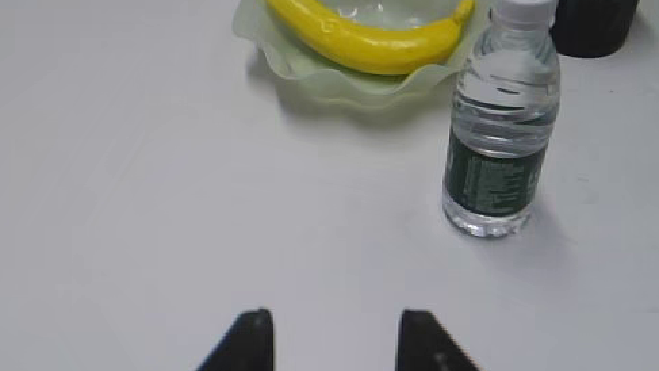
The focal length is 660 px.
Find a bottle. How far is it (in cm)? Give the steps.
Position in the image: (505, 95)
Edge pixels: (455, 90), (555, 117)
Size in pixels = √((555 − 455)² + (117 − 90)²) = 104 px
Real size ≈ 5.7 cm
Distance from the camera = focal length × real size ÷ size in pixels = 660 × 5.7 ÷ 104 = 36.2 cm
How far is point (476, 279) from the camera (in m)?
0.42
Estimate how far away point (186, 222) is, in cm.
46.2
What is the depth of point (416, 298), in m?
0.41
